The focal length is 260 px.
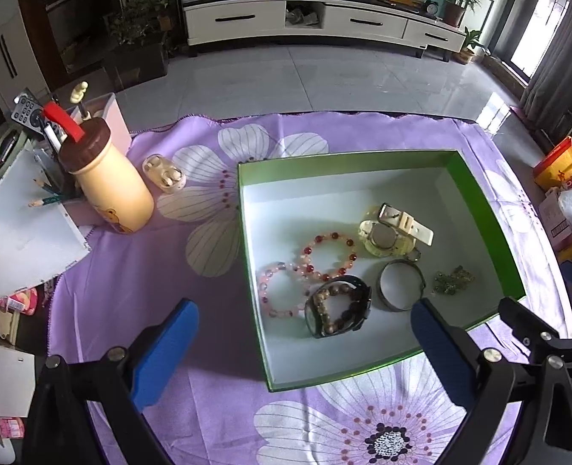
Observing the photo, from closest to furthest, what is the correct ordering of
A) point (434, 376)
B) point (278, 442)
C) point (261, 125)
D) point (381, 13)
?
point (278, 442), point (434, 376), point (261, 125), point (381, 13)

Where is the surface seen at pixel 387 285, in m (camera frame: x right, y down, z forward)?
(0.110, 0.059, 0.266)

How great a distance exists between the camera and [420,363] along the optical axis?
22.8 cm

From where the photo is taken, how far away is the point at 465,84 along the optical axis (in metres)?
1.390

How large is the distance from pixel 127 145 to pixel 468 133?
0.631 m

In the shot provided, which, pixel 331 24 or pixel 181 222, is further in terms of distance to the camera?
pixel 331 24

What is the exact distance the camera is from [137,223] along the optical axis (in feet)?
0.931

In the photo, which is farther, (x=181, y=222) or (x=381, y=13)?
(x=381, y=13)

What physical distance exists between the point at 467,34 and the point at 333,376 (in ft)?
8.662

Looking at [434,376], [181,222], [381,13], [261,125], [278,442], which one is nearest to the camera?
[278,442]

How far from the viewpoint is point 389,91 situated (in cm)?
120.2

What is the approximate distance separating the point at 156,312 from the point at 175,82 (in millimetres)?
1402

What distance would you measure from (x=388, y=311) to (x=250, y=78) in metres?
1.336

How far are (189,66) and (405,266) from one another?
161.8 centimetres

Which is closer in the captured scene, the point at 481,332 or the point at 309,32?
the point at 481,332

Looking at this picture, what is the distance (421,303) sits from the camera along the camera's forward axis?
9.3cm

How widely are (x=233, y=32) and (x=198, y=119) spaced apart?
1.345 meters

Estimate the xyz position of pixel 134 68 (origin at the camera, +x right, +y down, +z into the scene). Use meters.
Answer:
(-0.895, -0.927, 1.095)

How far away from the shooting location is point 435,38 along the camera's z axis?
4.245 feet

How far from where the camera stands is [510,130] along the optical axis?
1.175 m

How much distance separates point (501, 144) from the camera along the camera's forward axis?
108.1 cm

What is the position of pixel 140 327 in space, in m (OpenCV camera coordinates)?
(-0.158, 0.103, 0.238)

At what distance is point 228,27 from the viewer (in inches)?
46.38
